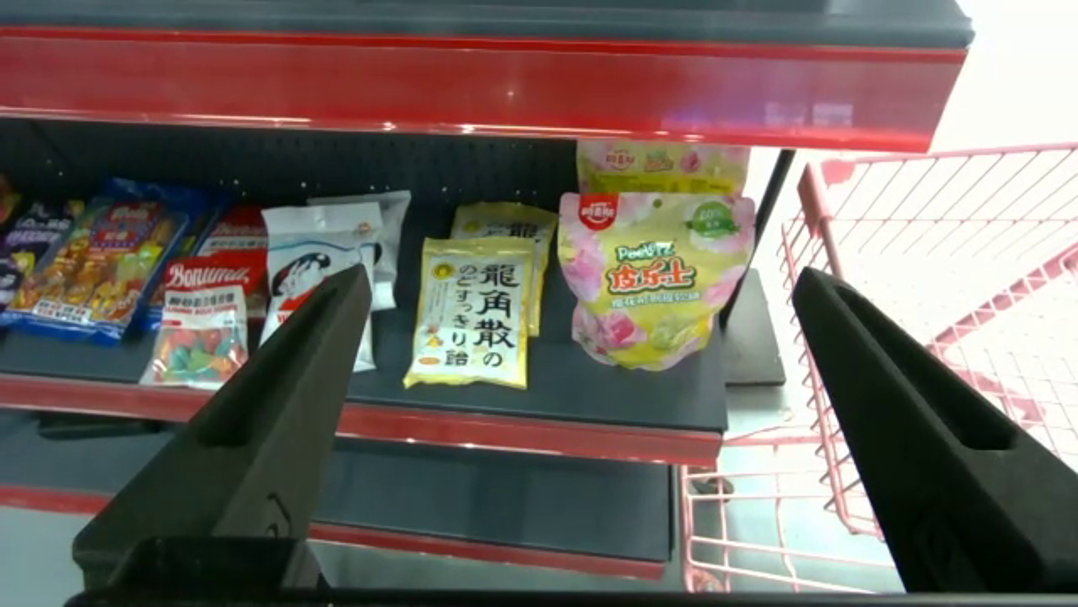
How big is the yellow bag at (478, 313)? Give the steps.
Physical size ≈ 12.7 cm
Opposite edges: (418, 305), (528, 321)
Size in the image = √((528 - 418)² + (321 - 305)²) = 111 px
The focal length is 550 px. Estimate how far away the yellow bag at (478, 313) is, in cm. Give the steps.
Depth = focal length · physical size / size in the image = 550 · 12.7 / 111 = 62.9 cm
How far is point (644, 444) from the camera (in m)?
0.59
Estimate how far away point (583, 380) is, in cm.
61.0
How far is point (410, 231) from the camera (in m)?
0.72
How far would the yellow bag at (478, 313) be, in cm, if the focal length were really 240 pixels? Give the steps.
Depth = focal length · physical size / size in the image = 240 · 12.7 / 111 = 27.5 cm
